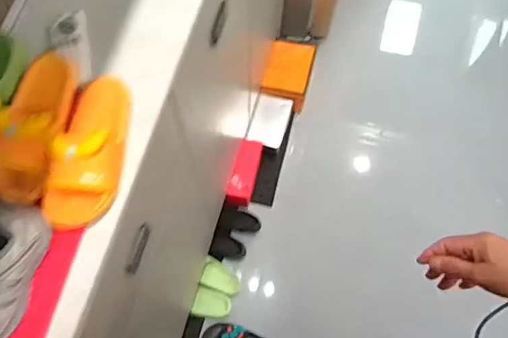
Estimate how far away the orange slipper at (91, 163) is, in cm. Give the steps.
Edge pixels: (103, 76), (72, 230)
Real size across the line of sight ≈ 18.7 cm
Size in the image = sqrt((103 - 72)^2 + (230 - 76)^2) = 157 px
Focal length ≈ 440 px
Distance = focal length * real size / size in the image = 440 * 18.7 / 157 = 52.4 cm
